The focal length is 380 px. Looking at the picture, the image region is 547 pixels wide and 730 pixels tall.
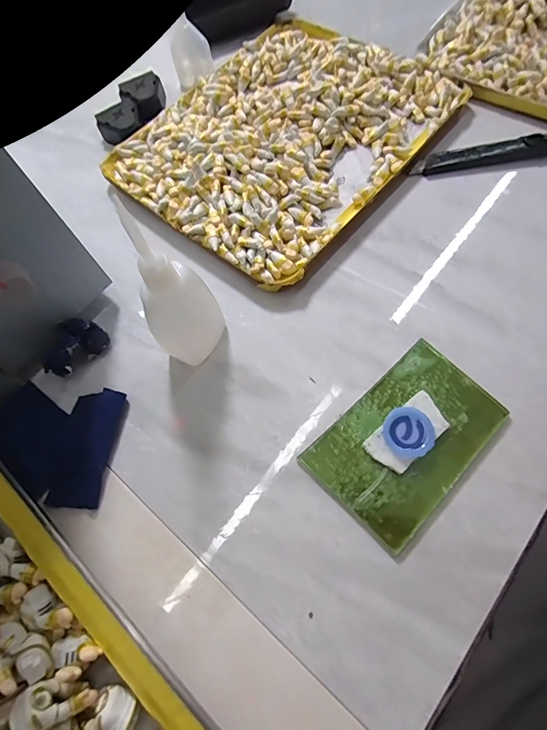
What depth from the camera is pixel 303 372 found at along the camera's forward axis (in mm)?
239

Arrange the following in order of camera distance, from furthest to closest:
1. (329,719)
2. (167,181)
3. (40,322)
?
(167,181) > (40,322) > (329,719)

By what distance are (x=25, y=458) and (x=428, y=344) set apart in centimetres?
25.4

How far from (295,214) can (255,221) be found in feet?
0.11

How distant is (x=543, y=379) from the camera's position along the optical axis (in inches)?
8.78

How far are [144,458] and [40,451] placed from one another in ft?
0.21

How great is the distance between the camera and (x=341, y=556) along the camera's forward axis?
0.20 m

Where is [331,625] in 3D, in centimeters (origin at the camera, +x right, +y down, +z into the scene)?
(2.8, 12.7, 18.6)

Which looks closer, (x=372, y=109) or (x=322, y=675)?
(x=322, y=675)

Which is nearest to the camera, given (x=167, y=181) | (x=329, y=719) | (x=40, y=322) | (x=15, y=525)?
(x=329, y=719)

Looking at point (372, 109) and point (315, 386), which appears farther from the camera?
point (372, 109)

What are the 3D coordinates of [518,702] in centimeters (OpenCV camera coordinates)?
(18.5, 25.4, 28.8)

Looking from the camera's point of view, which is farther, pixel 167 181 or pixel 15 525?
pixel 167 181

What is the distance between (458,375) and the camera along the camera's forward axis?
22.4 centimetres

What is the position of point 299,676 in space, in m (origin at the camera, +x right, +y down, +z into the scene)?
(0.012, 0.146, 0.179)

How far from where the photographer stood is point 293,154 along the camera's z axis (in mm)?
287

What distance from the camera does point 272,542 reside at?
203mm

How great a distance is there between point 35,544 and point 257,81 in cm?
38.8

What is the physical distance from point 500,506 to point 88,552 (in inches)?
8.75

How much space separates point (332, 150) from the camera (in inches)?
11.73

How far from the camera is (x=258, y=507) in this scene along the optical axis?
0.690 feet

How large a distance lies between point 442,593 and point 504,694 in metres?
0.20

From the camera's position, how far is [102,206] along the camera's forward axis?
12.15 inches
